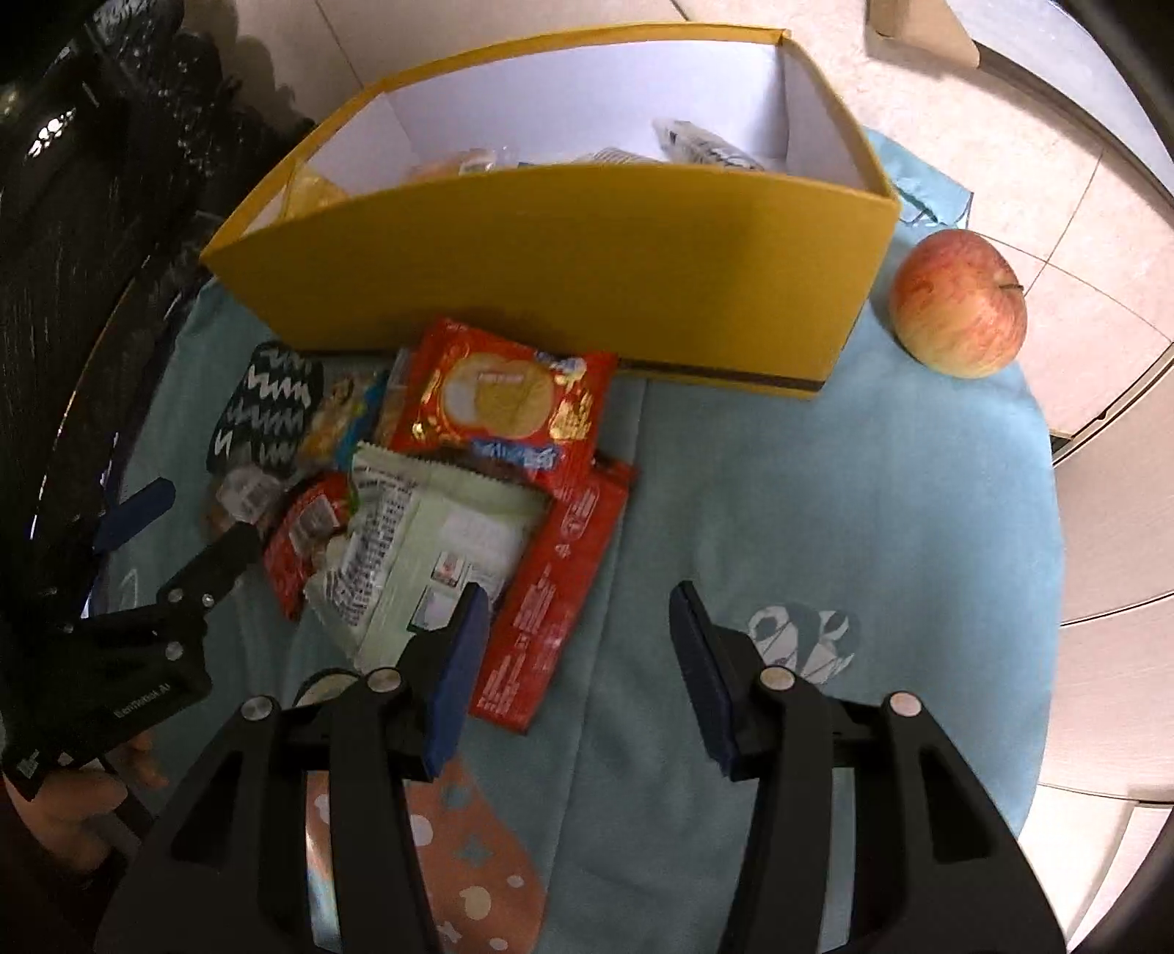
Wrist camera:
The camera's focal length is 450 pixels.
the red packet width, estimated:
29 mm
